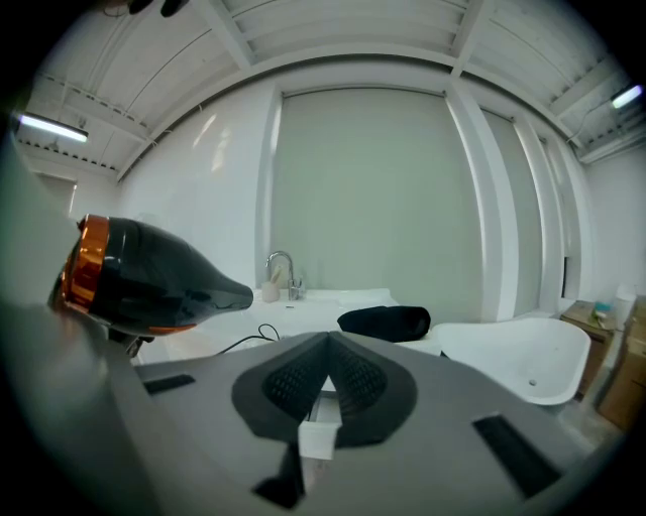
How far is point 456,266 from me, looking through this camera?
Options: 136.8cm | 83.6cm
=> 83.6cm
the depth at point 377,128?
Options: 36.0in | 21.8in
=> 36.0in
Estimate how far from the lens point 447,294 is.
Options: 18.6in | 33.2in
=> 33.2in
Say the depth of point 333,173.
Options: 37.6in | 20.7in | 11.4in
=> 37.6in
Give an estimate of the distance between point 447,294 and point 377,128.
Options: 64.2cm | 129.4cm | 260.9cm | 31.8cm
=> 129.4cm
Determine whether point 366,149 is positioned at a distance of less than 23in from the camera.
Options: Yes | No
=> No
